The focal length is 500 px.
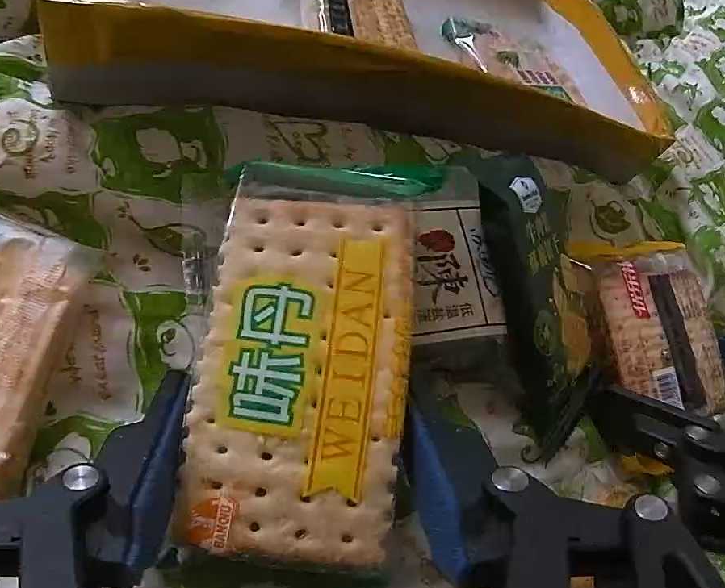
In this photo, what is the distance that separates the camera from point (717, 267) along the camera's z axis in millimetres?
206

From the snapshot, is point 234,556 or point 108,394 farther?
point 108,394

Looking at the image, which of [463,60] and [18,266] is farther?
[463,60]

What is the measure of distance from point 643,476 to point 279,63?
19.7 centimetres

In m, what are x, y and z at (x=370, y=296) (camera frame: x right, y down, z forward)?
(0.002, 0.001, 0.110)

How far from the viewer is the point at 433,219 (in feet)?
0.469

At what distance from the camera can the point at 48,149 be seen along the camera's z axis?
12.2 centimetres

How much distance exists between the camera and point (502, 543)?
2.78 inches

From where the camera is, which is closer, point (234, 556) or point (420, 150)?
point (234, 556)

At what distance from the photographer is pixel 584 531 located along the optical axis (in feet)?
0.236

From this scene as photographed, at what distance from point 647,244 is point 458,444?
0.175 m

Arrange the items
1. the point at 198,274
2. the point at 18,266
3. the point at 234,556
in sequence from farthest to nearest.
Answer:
the point at 198,274, the point at 18,266, the point at 234,556

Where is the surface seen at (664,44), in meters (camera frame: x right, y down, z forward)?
(0.265, -0.199, 0.324)

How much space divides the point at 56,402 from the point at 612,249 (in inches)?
8.54

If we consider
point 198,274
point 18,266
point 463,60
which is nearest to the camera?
point 18,266

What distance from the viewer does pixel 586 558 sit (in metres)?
0.070

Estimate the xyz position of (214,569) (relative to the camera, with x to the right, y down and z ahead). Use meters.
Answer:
(-0.031, 0.064, 0.098)

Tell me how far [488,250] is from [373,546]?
0.291ft

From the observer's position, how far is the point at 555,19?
0.950ft

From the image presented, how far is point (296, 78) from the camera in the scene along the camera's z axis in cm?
14.8

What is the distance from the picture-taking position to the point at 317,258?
0.111m

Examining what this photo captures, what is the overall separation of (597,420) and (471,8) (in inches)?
9.77
